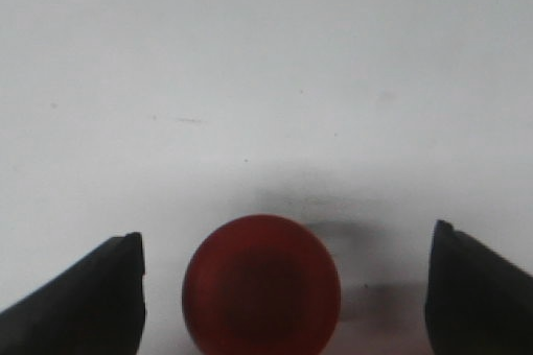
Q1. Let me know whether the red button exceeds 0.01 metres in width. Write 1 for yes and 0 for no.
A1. 1

